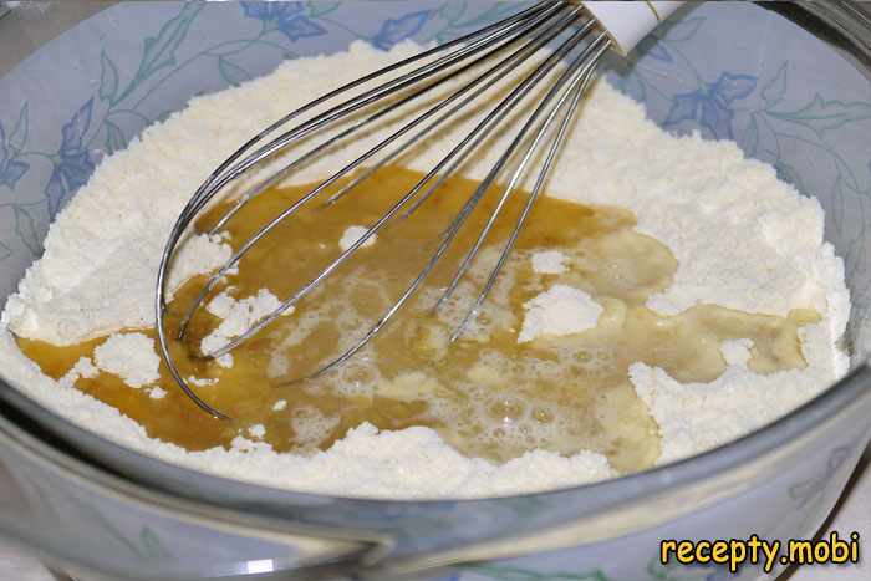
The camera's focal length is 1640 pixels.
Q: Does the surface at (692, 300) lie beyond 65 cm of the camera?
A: no
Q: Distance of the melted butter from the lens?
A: Close to 37.2 cm.
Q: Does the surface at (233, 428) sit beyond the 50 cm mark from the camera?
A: no
